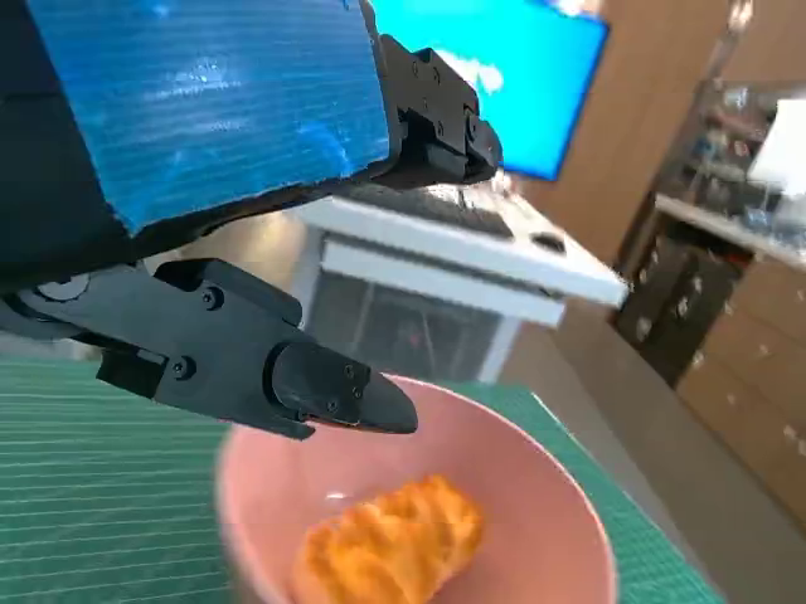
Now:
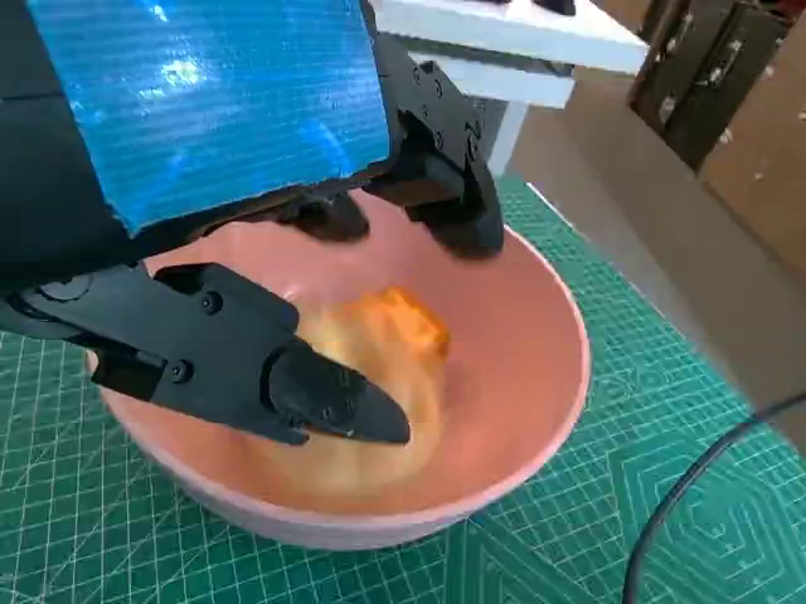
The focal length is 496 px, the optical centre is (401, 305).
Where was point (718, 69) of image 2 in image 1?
[684, 302]
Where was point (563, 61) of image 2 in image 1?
[554, 287]
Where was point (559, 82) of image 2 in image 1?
[552, 304]
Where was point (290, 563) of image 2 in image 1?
out of view
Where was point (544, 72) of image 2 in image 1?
[539, 297]
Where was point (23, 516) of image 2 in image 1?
out of view
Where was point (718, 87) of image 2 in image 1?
[686, 316]
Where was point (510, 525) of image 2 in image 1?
out of view
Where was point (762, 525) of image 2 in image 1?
out of view
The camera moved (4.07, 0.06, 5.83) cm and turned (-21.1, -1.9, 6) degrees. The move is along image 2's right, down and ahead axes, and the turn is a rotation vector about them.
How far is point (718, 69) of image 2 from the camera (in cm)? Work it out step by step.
Match in image 1: (684, 302)
Lens distortion: small
Without the rotation = (684, 302) rotated by (21.1, 1.9, -6) degrees = (720, 73)
Shift in y = 73 - 69 = 4 px, too small to triangulate
Estimated depth ≈ 229.4 cm
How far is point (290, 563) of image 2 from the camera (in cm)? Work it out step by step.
Match in image 1: out of view, so can't triangulate
Estimated depth ≈ 20.7 cm
